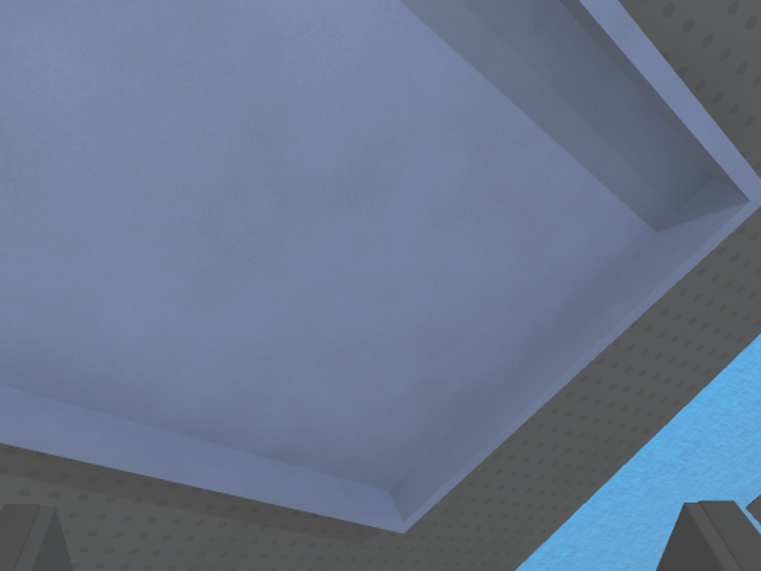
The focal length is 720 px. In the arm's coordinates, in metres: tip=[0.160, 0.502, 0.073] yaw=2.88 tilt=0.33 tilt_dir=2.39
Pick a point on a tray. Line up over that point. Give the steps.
Tray: at (262, 229)
Where the gripper would land: (229, 222)
Error right in the image ≈ 0.008 m
Error up in the image ≈ -0.003 m
Image right, in the arm's axes = (cos(yaw), sin(yaw)) = (cos(2.88), sin(2.88)) = (-0.966, 0.259)
Image up, in the arm's axes = (-sin(yaw), cos(yaw)) = (-0.259, -0.966)
Move = error right · image right + error up · image up = 0.008 · (-0.966, 0.259) + (-0.003) · (-0.259, -0.966) = (-0.007, 0.005) m
Target = tip + move = (0.160, 0.502) + (-0.007, 0.005) = (0.153, 0.507) m
Length of the move = √((-0.007)² + 0.005²) = 0.009 m
Already lined up (within 0.02 m)? 0.009 < 0.02, so yes
